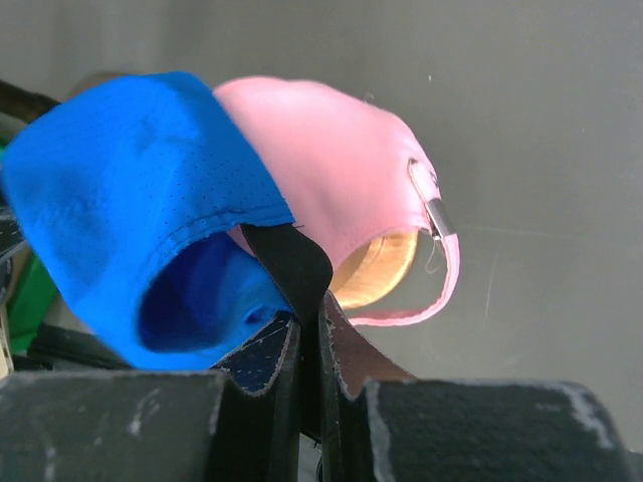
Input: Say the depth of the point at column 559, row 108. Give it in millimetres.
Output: 363 mm
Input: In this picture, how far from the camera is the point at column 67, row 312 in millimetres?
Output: 505 mm
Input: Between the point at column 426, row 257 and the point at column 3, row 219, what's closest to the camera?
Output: the point at column 3, row 219
